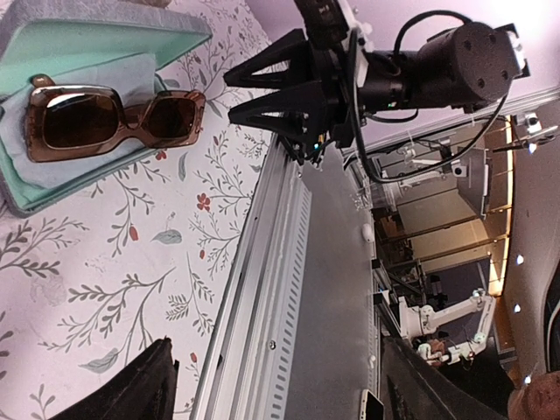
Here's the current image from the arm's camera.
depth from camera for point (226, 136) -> 33.1 cm
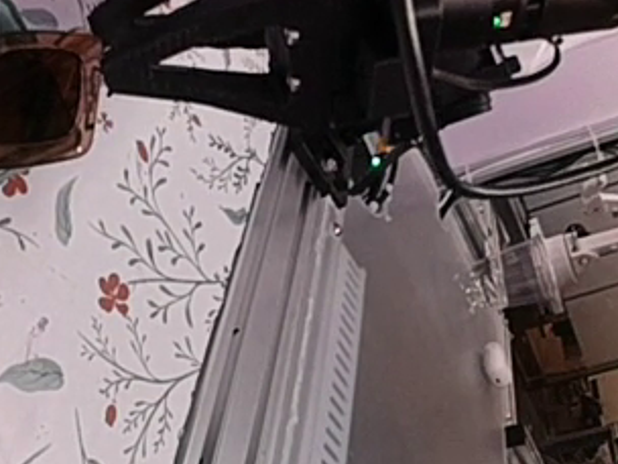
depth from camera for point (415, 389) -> 53.7 cm
